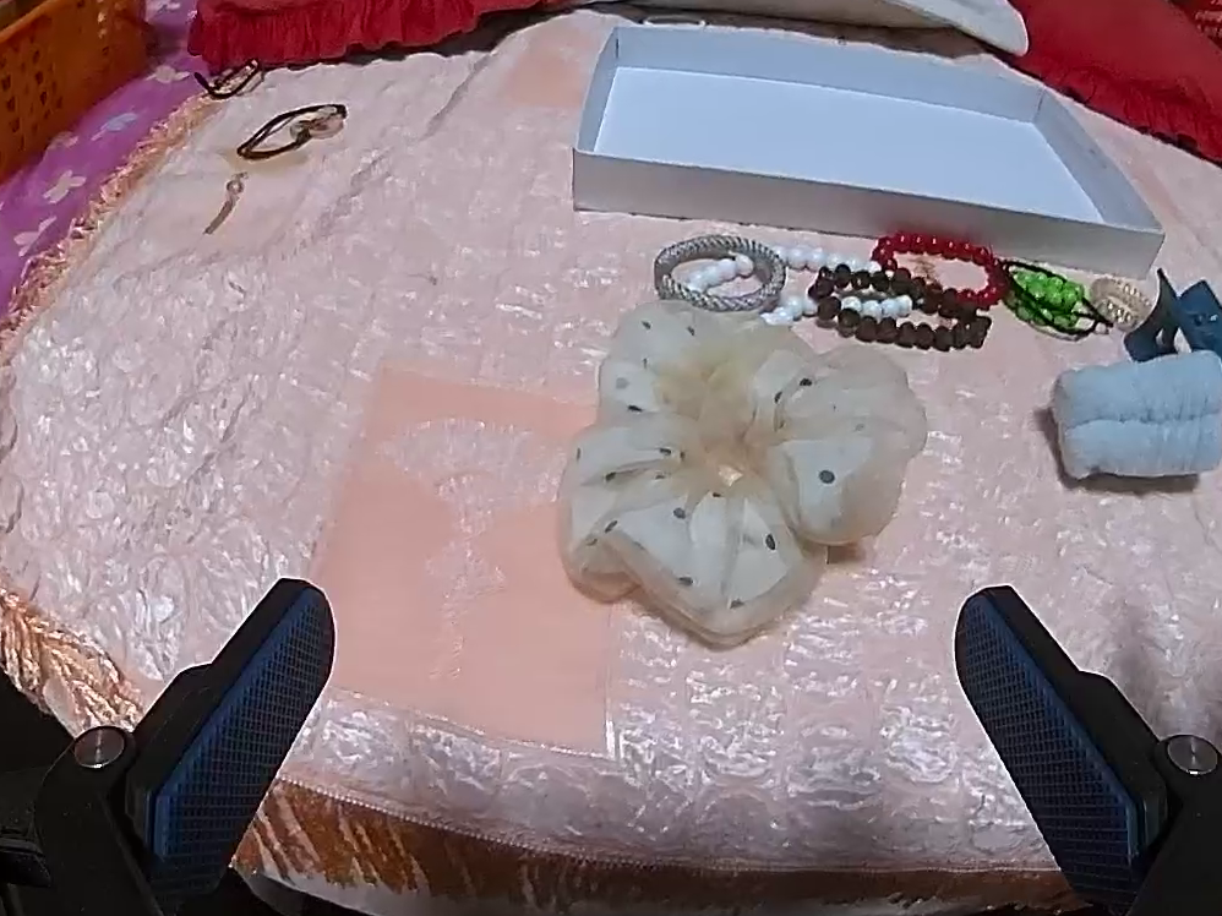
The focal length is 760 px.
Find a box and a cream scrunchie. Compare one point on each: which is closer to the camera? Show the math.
Box: pixel (703, 121), depth ≈ 44.9 cm
Cream scrunchie: pixel (737, 453), depth ≈ 23.1 cm
Compare the depths: 23.1 < 44.9
Closer: cream scrunchie
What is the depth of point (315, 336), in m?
0.297
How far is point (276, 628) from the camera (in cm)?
9.1
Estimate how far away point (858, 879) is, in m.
0.172
